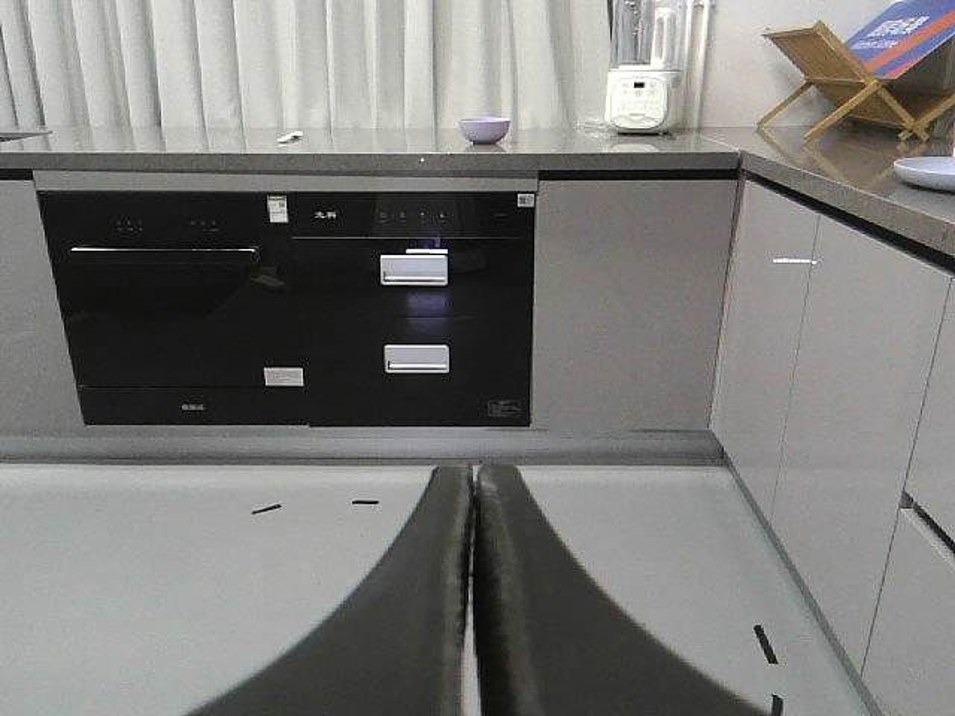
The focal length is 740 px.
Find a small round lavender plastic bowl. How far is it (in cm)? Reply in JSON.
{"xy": [485, 130], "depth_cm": 179.9}
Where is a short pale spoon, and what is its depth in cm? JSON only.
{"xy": [291, 137], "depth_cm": 197.4}
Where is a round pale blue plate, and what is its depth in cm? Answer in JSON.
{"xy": [928, 175], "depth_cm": 112.5}
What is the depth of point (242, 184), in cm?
172.3
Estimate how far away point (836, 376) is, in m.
1.219
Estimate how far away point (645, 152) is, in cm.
167.4
